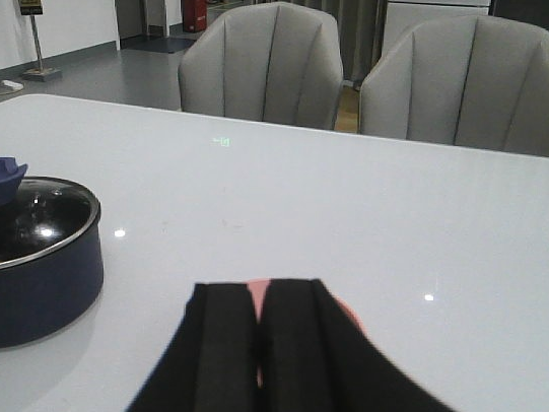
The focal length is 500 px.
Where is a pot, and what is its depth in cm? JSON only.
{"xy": [13, 261], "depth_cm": 40.1}
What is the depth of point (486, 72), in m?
1.24
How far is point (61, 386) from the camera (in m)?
0.40
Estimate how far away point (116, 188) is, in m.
0.73
